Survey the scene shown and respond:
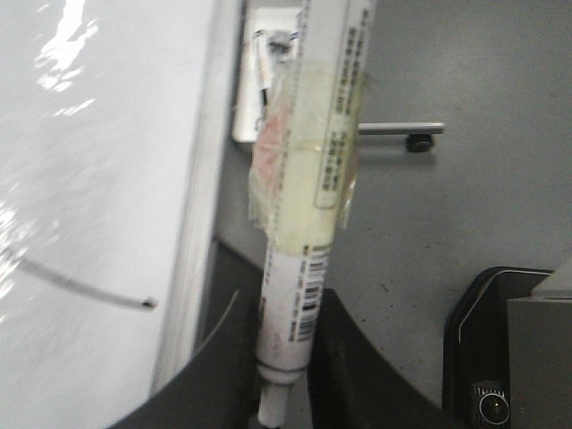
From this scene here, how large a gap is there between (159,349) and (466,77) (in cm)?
118.7

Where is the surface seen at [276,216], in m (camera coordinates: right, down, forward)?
(-0.002, 0.005, 0.104)

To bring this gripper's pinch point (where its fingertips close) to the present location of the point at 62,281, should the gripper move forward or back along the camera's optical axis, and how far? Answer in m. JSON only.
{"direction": "forward", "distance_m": 0.100}

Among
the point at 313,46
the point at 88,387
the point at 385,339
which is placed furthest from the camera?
the point at 385,339

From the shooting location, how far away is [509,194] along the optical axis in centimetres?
107.1

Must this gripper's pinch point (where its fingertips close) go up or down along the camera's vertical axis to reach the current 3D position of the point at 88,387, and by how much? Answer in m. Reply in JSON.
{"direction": "down", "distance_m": 0.059}

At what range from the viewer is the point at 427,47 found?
1.258 m

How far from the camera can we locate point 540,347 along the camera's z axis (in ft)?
2.203

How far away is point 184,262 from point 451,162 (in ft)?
3.283

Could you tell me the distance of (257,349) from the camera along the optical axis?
3.79 inches

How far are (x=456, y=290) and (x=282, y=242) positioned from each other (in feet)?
3.307

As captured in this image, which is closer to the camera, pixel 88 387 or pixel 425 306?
pixel 88 387

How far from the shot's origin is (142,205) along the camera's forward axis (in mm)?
250

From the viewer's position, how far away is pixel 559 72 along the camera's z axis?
1.171 m

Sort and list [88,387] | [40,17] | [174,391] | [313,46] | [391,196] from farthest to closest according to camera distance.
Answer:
1. [391,196]
2. [40,17]
3. [88,387]
4. [313,46]
5. [174,391]

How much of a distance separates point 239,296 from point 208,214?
0.168m

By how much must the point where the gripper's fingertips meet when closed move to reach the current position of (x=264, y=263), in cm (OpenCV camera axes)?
(-2.6, 4.5, 40.1)

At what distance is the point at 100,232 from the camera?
9.15 inches

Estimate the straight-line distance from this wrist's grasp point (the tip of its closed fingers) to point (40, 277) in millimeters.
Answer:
150

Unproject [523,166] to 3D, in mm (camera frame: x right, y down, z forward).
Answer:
(580, -74, 1091)

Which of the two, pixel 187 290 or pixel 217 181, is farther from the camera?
pixel 217 181

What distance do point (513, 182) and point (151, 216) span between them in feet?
3.412

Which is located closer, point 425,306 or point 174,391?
point 174,391

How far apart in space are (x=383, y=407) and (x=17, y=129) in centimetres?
22.0

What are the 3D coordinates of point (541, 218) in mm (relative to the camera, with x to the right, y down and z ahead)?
(593, 51, 1037)

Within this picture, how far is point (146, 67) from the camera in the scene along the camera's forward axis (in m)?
0.269

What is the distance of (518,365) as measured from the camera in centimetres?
72.9
